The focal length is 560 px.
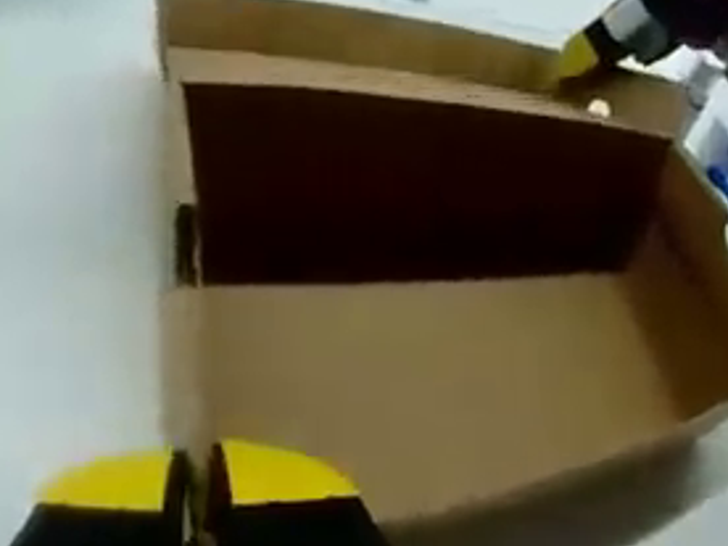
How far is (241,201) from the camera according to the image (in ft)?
0.729

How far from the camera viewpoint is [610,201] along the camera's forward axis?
0.980 feet

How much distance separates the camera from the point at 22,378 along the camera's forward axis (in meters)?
0.185

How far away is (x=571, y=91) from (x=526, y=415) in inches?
10.36

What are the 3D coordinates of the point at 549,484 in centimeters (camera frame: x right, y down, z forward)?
(8.4, 9.0, 22.0)

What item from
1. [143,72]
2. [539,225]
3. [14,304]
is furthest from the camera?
[143,72]

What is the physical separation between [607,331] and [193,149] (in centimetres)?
23.5

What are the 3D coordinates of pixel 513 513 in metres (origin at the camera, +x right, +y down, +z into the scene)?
(0.068, 0.100, 0.215)

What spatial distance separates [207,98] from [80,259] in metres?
0.099

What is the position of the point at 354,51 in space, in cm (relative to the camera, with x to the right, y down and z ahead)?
(-0.1, -14.5, 35.1)

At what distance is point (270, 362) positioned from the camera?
0.707 feet

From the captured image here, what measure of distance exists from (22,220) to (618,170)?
0.311 metres

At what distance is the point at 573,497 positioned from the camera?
232 millimetres

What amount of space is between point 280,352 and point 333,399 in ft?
0.095

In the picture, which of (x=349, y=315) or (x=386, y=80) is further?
(x=386, y=80)

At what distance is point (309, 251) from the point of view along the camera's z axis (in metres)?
0.250

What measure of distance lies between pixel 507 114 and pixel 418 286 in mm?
88

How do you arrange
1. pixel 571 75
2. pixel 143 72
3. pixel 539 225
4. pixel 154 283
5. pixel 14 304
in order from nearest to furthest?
pixel 14 304, pixel 154 283, pixel 539 225, pixel 143 72, pixel 571 75

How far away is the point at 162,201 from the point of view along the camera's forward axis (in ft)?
0.861

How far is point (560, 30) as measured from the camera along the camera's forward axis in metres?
0.623

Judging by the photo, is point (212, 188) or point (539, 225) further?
point (539, 225)

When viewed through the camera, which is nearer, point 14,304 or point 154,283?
point 14,304

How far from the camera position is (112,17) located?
355 mm
